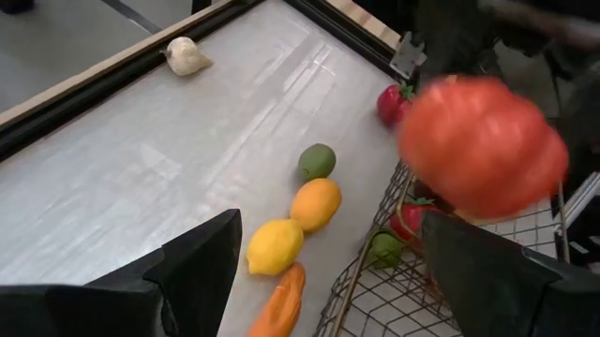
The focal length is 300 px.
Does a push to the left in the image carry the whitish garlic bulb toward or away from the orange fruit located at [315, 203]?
away from
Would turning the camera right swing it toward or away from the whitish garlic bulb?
away from
